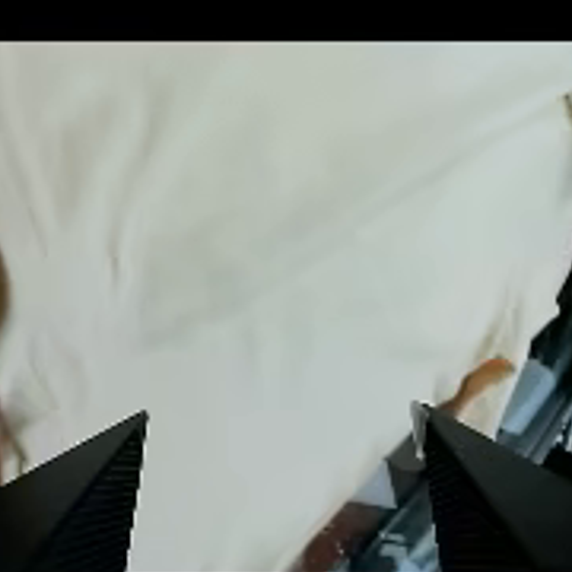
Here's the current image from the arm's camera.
Tell me which of pixel (262, 452) and pixel (411, 271) is more distant from the lens.
Options: pixel (262, 452) | pixel (411, 271)
pixel (411, 271)
How far does pixel (554, 297) sit from pixel (411, 271)?
Options: 32.6 cm | 19.5 cm
32.6 cm
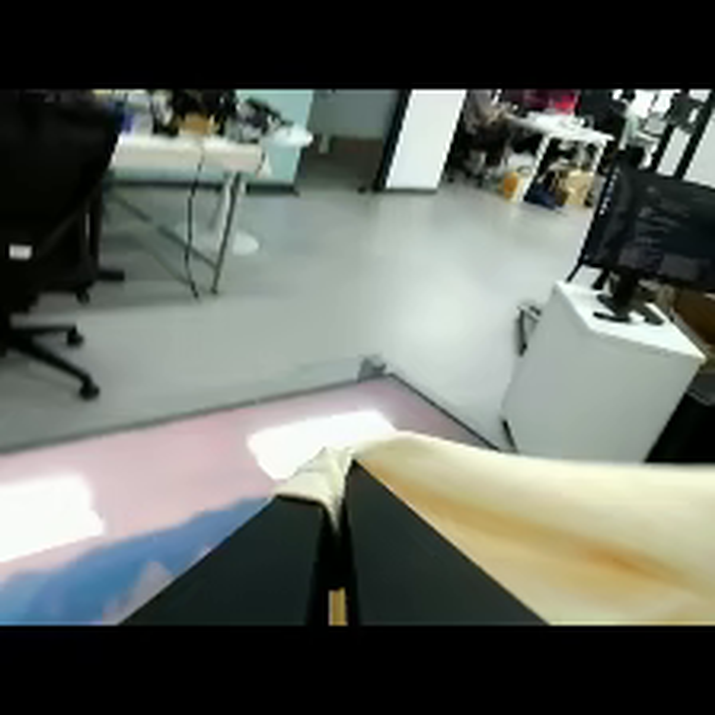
Tell me which of pixel (23, 509) and pixel (320, 410) is more distant from the lens.
Options: pixel (23, 509) | pixel (320, 410)
pixel (320, 410)
How far does pixel (71, 515) sit from pixel (349, 413)?
Options: 13.5 cm | 55.6 cm | 27.4 cm
55.6 cm
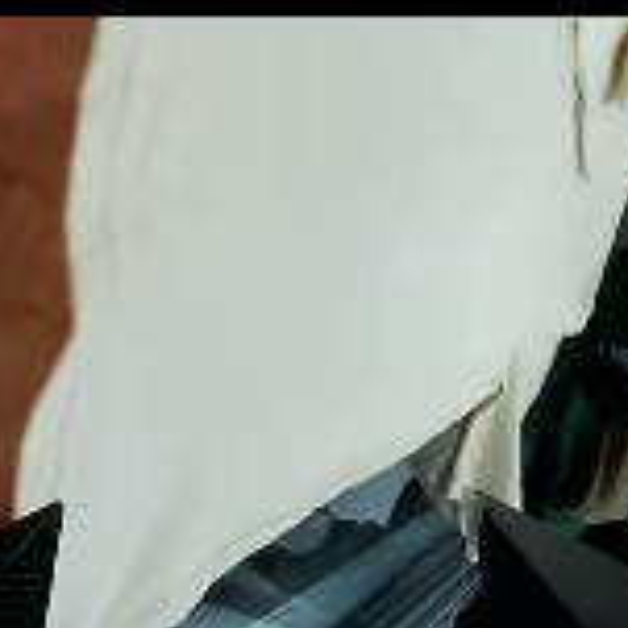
Tell me which of pixel (147, 189) and pixel (559, 472) is more distant from the lens.
Options: pixel (147, 189) | pixel (559, 472)
pixel (559, 472)
How far does pixel (147, 189) sit from pixel (93, 459)?
Options: 4.2 cm | 22.2 cm | 7.3 cm | 12.8 cm
7.3 cm
